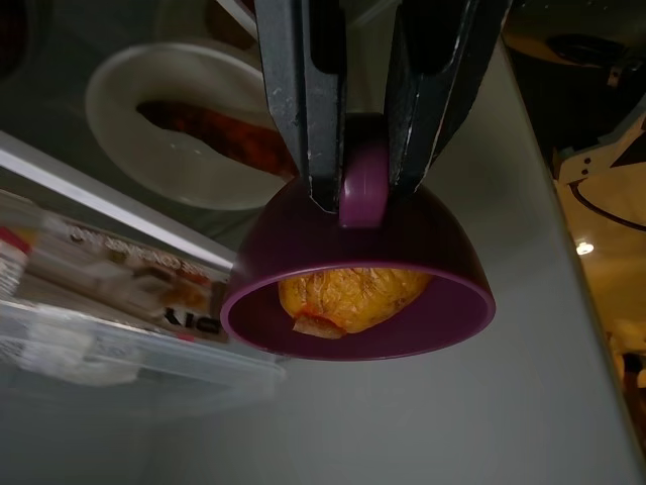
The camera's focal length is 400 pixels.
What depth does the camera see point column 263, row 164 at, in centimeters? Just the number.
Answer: 30.2
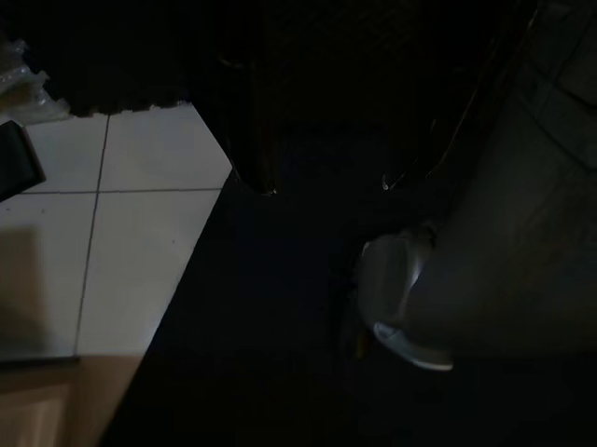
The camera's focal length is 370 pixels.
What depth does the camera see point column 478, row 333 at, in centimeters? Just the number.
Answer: 21.1
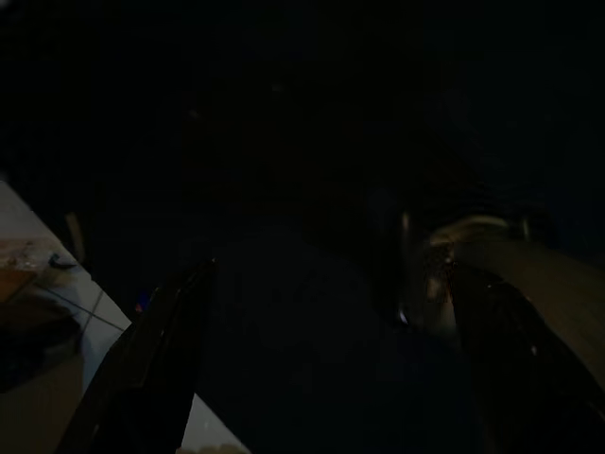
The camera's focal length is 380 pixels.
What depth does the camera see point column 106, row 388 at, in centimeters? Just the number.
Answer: 6.2
